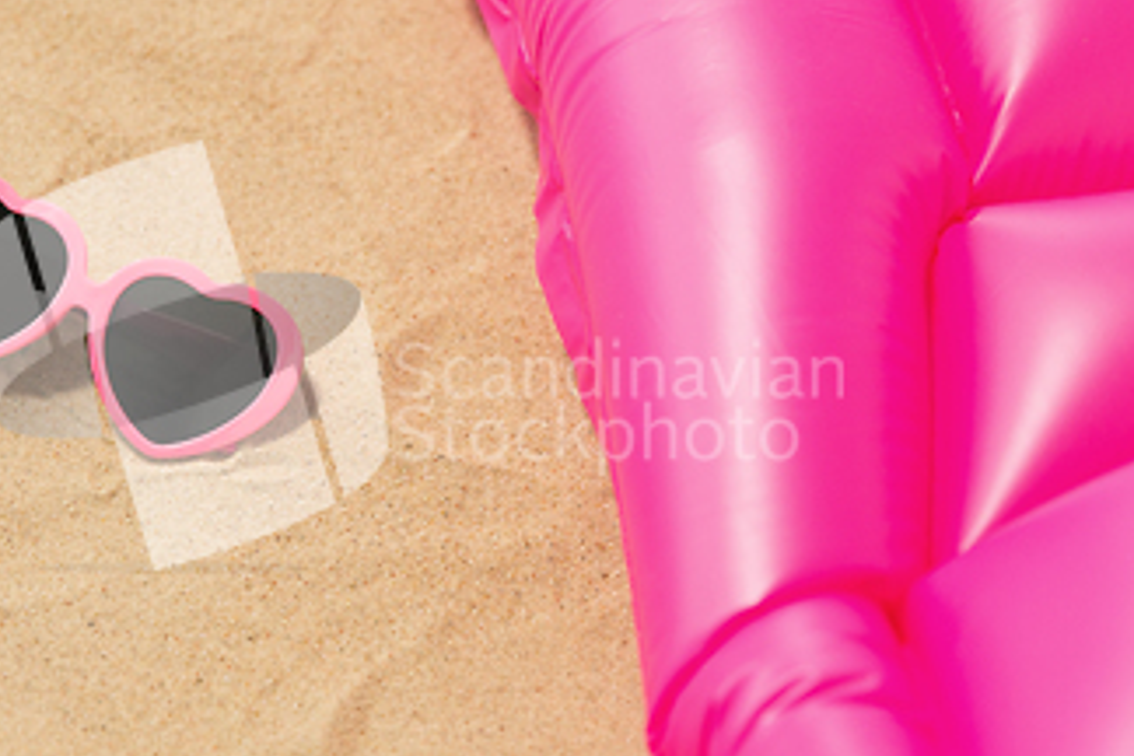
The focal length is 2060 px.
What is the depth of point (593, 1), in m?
0.640
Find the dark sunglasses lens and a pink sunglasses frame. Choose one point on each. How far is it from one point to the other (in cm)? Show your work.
Dark sunglasses lens: pixel (183, 358), depth ≈ 69.4 cm
Pink sunglasses frame: pixel (99, 313), depth ≈ 70.3 cm
Gap in the image plane ≈ 3.3 cm
Depth gap = 70.3 - 69.4 = 0.9 cm
Straight-line distance = √(gap in the image plane² + depth gap²) = √(3.3² + 0.9²) = 3.4 cm
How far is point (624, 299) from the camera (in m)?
0.601
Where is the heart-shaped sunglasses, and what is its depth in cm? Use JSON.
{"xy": [134, 316], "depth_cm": 69.9}
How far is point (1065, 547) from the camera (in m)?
0.549
